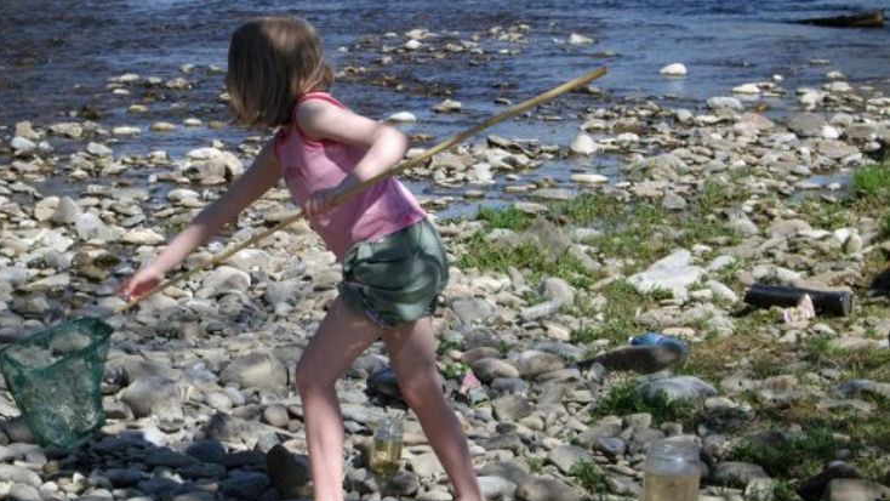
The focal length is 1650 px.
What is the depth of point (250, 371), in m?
6.504
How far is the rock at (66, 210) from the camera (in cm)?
978.1
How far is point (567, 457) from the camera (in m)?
5.617
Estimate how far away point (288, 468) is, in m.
5.219
